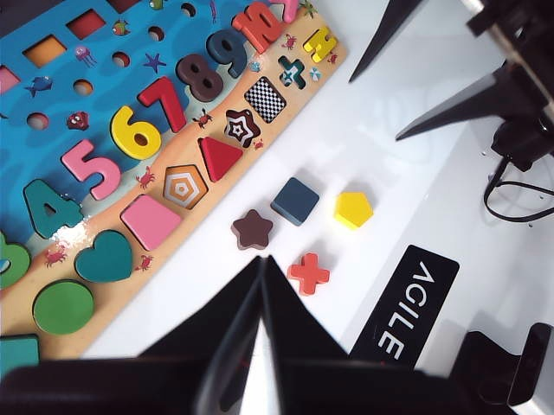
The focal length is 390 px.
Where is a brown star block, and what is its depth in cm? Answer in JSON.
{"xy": [251, 229], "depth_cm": 33.0}
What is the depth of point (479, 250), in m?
0.473
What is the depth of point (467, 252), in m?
0.464
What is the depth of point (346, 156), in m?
0.399
